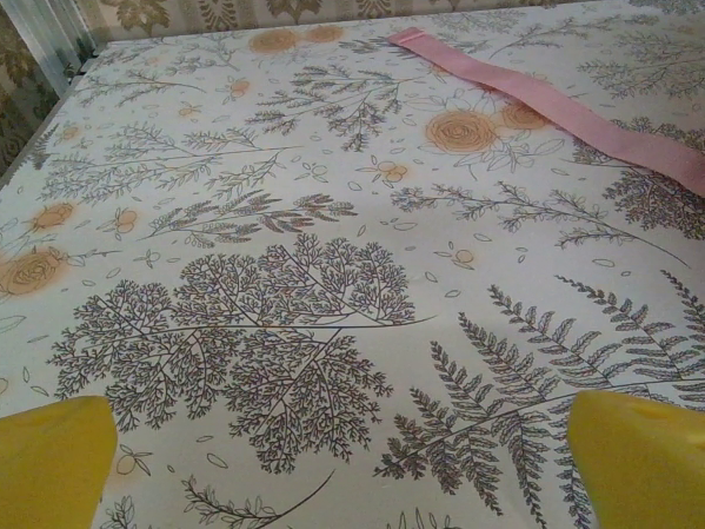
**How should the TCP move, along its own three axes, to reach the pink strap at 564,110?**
Right by 13.3 cm, up by 2.8 cm and forward by 20.5 cm

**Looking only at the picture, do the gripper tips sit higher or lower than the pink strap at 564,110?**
Lower

